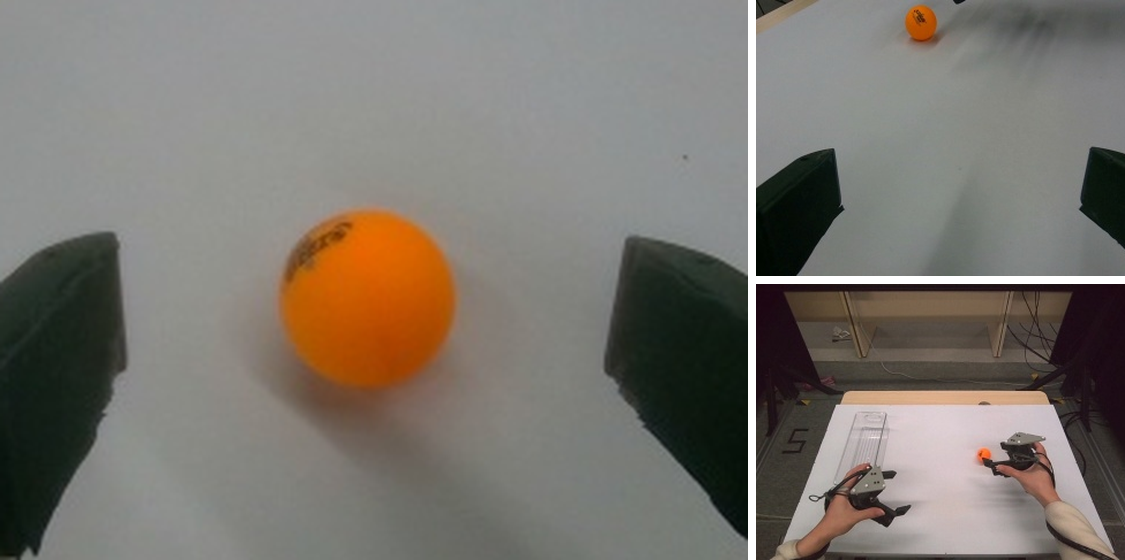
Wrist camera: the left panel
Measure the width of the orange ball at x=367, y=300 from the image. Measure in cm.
4.0 centimeters

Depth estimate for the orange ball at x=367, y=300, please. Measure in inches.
5.3 inches

